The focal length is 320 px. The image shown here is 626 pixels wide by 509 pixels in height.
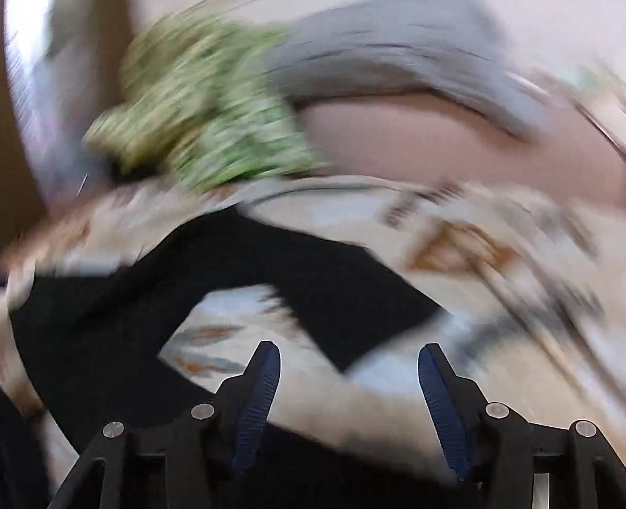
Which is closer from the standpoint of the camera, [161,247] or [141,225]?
[161,247]

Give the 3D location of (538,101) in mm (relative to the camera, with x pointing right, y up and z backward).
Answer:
(372, 267, -397)

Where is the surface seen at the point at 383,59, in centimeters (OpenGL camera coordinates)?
(10.8, 32.3, -45.0)

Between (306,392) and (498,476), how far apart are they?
195 millimetres

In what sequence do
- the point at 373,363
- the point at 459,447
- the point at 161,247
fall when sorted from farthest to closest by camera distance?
the point at 161,247
the point at 373,363
the point at 459,447

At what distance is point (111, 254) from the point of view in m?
0.425

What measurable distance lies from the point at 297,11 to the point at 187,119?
20.57 inches

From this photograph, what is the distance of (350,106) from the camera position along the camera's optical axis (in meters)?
0.564

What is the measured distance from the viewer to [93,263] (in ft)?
1.336

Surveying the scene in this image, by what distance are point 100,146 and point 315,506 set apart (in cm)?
84.9

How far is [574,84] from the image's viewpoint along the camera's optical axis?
0.344m

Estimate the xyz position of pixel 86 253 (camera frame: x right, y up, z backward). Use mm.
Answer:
(-366, 5, -420)

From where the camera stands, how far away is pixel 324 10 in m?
0.645

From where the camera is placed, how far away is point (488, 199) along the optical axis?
43.0 cm

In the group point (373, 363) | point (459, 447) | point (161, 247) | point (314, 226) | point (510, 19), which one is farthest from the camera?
point (510, 19)

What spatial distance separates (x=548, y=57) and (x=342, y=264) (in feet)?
2.359

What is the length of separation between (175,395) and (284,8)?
3.281ft

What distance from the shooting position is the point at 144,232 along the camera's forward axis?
18.46 inches

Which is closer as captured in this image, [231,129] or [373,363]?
[373,363]

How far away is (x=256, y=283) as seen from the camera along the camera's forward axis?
0.339 m

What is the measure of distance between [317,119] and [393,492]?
0.621 m

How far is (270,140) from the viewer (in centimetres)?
55.9
